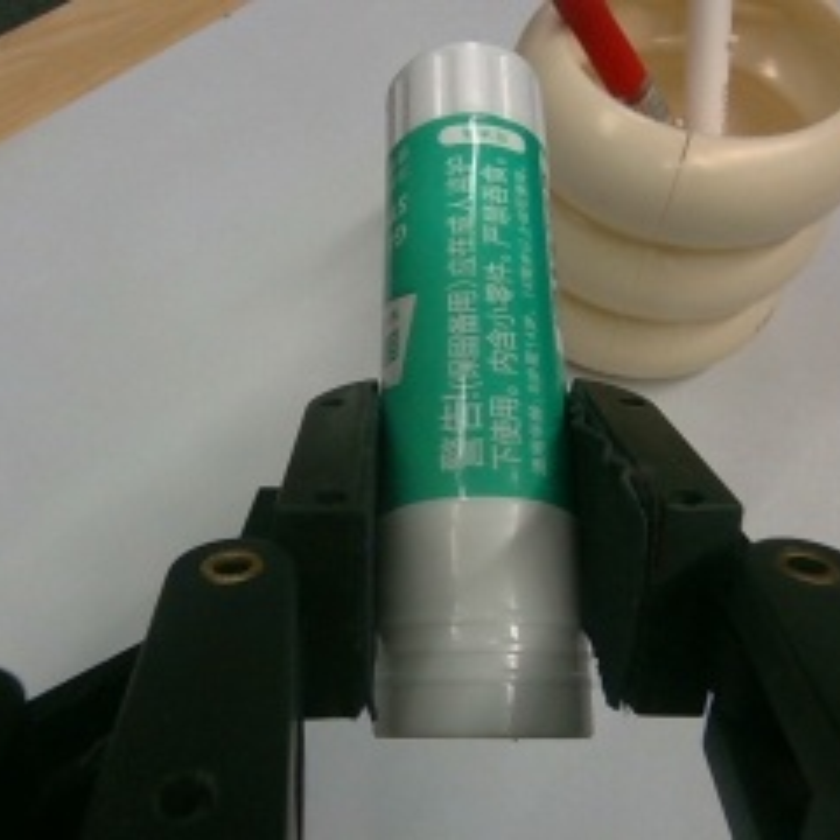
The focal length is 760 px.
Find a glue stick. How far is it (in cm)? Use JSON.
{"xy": [481, 656], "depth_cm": 8.2}
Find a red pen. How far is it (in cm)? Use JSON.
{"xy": [617, 61], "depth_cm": 20.9}
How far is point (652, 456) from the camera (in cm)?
8.3
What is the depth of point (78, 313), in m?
0.280
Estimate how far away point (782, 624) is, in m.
0.063
